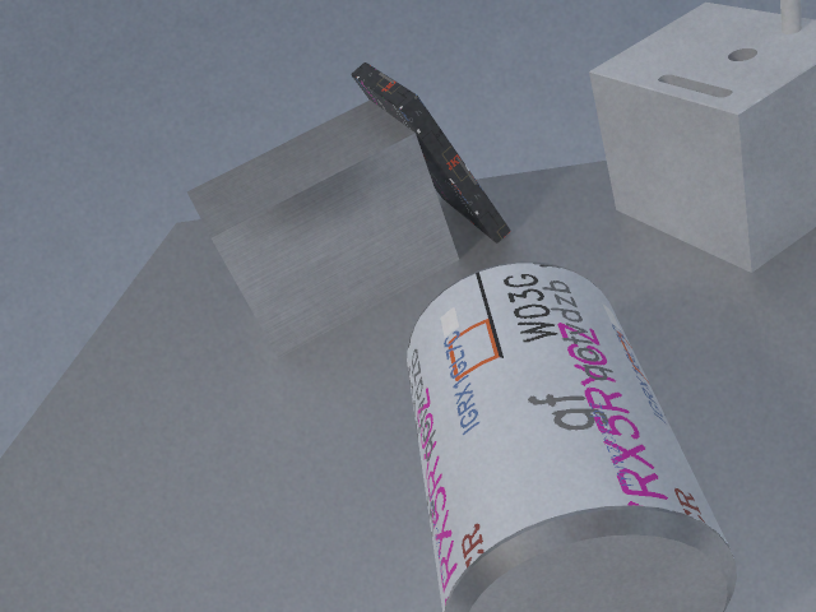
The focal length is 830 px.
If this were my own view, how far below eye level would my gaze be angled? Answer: 36°.
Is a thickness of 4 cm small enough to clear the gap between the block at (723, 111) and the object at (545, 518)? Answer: Yes.
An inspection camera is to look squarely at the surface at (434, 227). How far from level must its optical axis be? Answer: 0°.
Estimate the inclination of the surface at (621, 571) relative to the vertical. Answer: 0°.
